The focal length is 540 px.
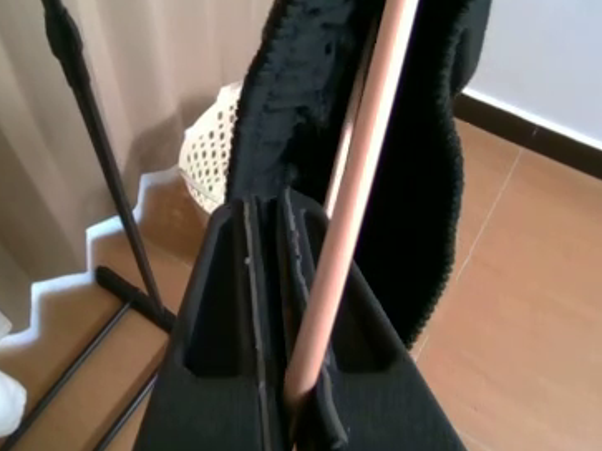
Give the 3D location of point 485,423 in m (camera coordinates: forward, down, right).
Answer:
(1.148, 0.406, 0.374)

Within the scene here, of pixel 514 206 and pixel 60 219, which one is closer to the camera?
pixel 60 219

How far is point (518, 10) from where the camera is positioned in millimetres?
1272

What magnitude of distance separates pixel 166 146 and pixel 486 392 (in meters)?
0.946

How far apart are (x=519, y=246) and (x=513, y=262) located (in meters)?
0.054

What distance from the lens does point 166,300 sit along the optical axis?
1240 mm

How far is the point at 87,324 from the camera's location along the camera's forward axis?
1.205 meters

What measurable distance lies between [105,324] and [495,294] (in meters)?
0.910

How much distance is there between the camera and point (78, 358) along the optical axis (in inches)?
45.27

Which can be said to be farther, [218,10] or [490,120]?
[490,120]

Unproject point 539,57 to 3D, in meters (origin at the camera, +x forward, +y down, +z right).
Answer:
(1.342, -0.395, 0.553)

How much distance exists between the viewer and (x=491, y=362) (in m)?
1.223

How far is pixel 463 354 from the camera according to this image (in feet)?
4.032

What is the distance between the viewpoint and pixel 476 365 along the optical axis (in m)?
1.216

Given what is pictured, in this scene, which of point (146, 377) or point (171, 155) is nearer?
point (146, 377)

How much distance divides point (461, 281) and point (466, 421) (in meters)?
0.330

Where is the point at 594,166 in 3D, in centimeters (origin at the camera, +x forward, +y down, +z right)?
(148.4, -15.1, 74.6)

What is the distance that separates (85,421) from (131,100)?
2.319 ft

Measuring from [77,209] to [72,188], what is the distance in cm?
6.8

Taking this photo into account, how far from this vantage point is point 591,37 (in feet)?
4.111

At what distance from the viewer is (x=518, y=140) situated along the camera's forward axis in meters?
1.543
